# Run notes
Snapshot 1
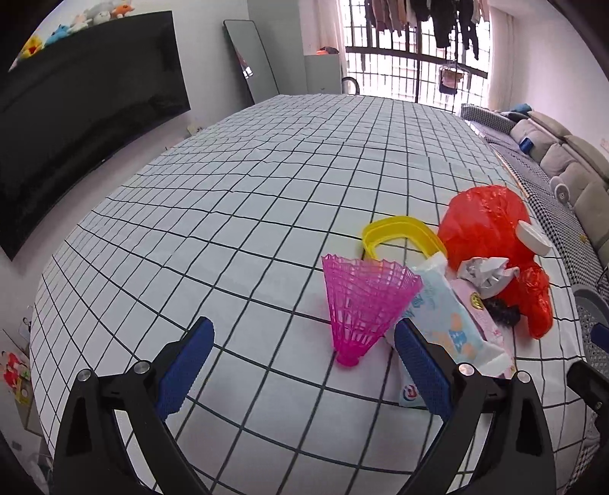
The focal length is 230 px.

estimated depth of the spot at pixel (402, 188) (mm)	278
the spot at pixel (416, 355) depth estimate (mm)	85
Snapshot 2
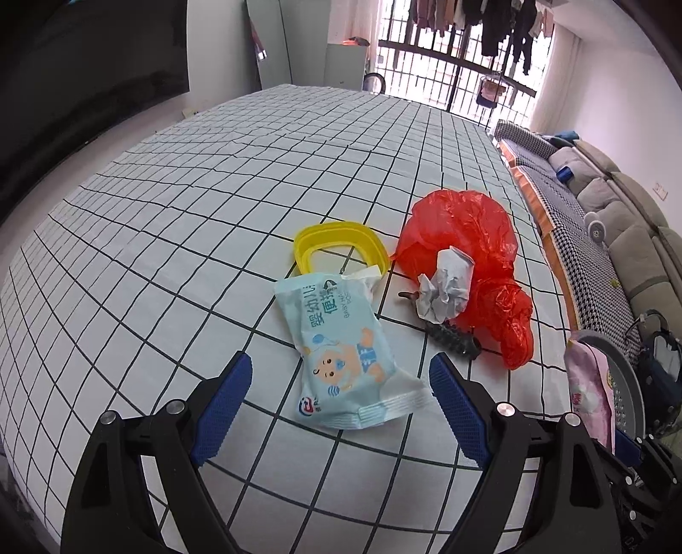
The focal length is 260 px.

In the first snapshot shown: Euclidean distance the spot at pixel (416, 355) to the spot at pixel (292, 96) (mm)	1062
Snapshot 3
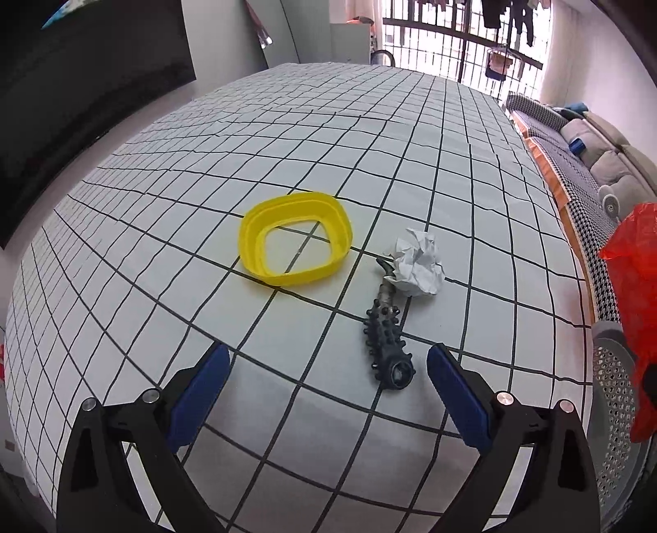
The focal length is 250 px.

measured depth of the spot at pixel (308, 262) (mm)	163
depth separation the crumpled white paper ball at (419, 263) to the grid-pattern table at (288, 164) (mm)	102
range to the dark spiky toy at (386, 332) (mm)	121
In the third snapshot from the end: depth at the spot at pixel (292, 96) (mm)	848
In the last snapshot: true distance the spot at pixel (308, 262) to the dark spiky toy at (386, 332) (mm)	70
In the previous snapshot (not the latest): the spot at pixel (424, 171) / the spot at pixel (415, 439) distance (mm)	352
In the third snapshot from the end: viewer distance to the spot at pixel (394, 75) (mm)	2636
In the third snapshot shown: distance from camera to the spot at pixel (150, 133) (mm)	389
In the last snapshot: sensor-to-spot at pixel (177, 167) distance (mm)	258
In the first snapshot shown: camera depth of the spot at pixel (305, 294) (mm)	183
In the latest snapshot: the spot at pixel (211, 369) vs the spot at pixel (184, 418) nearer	spot at pixel (184, 418)
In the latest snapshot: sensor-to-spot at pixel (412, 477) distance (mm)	88
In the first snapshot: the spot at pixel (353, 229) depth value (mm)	230
